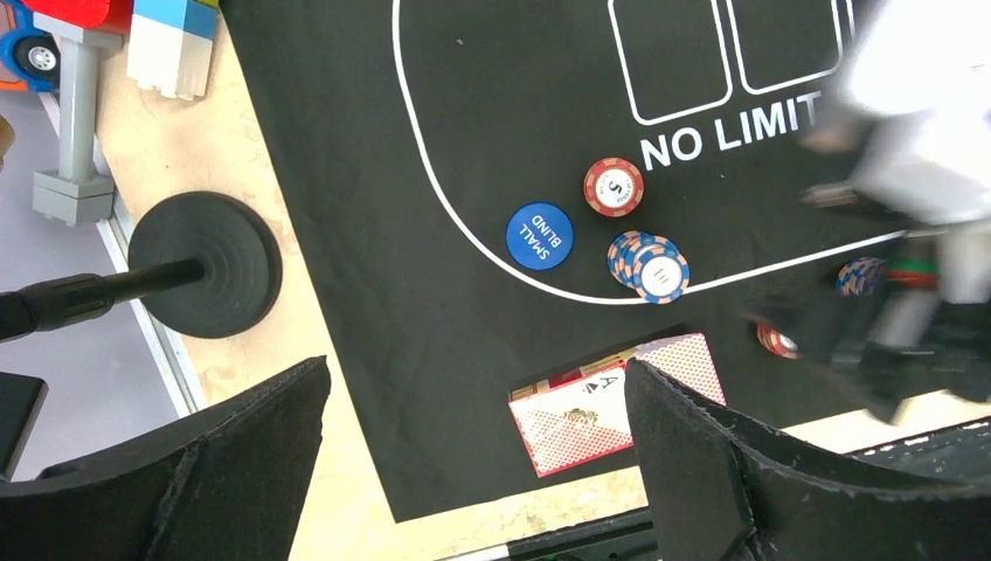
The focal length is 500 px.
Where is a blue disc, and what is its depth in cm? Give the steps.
Position in the image: (538, 230)
Endpoints: (506, 236), (573, 236)
Size in pixels = 573 - 506 = 67 px
Actual size ~ 4.9 cm
Depth = focal length * actual size / size in pixels = 500 * 4.9 / 67 = 36.6 cm
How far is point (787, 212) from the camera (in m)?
0.366
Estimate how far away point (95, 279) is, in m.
0.265
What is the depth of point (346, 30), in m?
0.349
